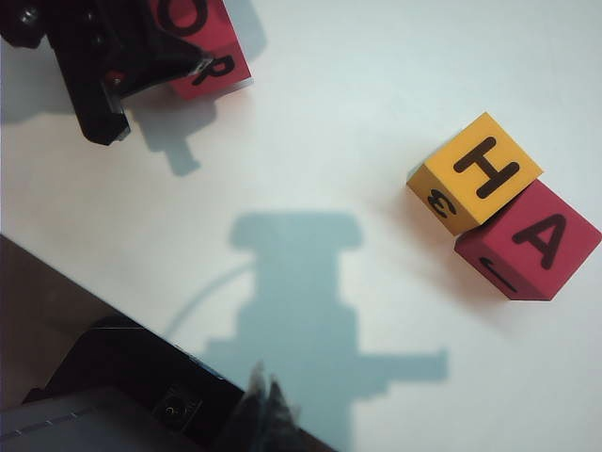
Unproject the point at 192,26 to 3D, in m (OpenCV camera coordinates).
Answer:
(-0.067, -0.116, 0.253)

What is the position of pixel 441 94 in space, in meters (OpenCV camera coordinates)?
(0.099, -0.095, 0.314)

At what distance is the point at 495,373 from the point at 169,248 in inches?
9.26

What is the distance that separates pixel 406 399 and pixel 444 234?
4.47 inches

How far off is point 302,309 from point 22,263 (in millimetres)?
1042

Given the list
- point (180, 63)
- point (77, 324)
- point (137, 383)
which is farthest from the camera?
point (77, 324)

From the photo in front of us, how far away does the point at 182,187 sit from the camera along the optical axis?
1.006ft

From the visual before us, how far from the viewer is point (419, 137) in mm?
310

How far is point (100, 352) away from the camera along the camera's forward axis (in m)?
0.891

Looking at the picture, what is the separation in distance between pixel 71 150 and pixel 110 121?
0.167 metres

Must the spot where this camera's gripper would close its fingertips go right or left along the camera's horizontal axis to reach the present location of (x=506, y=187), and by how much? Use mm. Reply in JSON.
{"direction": "right", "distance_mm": 126}

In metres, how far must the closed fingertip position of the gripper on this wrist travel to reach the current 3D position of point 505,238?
0.197

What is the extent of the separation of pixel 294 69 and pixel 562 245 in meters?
0.214

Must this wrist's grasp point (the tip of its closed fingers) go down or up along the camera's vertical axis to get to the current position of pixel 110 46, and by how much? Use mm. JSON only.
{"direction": "up", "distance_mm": 107}

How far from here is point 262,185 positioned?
30.6 centimetres

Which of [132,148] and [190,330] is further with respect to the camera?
[132,148]

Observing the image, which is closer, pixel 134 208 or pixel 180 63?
pixel 180 63

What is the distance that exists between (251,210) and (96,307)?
90.0cm

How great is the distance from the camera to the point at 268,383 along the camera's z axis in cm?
28.4

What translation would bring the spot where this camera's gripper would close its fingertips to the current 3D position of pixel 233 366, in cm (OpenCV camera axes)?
(-4.0, 5.8, 19.1)

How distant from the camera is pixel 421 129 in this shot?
0.311 metres

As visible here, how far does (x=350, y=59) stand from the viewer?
32.0 centimetres

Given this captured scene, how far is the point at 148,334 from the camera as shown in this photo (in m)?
0.898

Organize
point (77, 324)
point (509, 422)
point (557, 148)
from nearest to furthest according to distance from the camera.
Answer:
point (509, 422), point (557, 148), point (77, 324)

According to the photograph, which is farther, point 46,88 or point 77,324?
point 77,324

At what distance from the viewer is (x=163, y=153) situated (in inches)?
12.24

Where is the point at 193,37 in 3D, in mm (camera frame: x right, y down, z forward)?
(-67, -111, 254)
